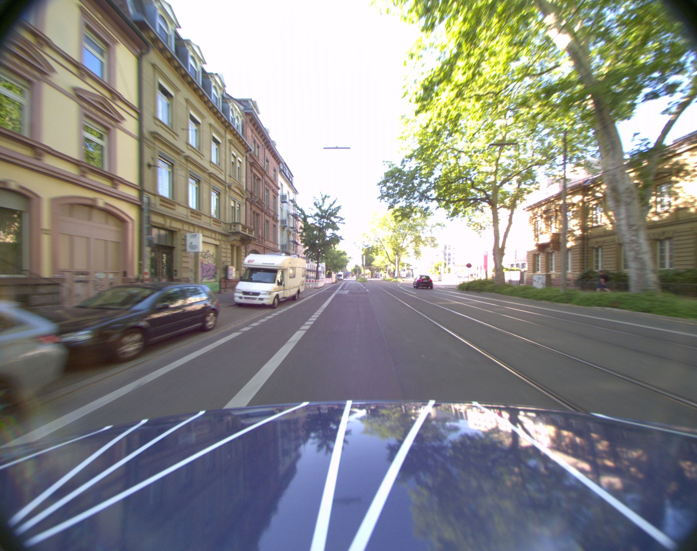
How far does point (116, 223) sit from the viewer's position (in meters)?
10.8

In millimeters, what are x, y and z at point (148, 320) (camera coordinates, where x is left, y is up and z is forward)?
(4111, -858, 5003)

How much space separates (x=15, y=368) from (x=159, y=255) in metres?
12.4

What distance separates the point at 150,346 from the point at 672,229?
3030 centimetres

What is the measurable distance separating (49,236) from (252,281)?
283 inches

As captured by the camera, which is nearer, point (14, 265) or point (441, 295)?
point (14, 265)

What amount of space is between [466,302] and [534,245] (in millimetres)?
23982

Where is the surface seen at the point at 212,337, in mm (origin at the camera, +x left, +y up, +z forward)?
(3931, -1687, 7001)

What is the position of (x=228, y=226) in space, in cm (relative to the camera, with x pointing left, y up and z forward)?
(938, 401, 1895)

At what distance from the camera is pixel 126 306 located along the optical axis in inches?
235

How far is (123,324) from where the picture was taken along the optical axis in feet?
14.9

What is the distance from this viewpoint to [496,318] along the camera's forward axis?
8.85 m

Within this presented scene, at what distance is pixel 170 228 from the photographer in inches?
524

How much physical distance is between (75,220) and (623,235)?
72.7 feet

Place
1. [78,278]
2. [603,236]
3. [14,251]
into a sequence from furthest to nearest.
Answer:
[603,236]
[78,278]
[14,251]

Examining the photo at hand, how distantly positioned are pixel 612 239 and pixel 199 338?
104 ft

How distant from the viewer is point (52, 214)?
8.23 metres

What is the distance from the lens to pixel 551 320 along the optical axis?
8462 millimetres

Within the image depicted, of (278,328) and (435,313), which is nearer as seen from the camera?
(278,328)

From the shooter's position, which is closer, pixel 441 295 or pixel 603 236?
pixel 441 295

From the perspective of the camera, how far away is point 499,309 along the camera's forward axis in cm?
1104

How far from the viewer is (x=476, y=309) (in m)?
11.0

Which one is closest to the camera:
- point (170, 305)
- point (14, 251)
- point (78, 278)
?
point (170, 305)
